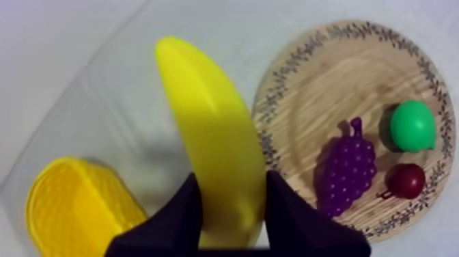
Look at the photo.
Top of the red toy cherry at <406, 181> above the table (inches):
2
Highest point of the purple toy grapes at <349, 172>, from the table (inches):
2
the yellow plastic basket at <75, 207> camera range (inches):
16
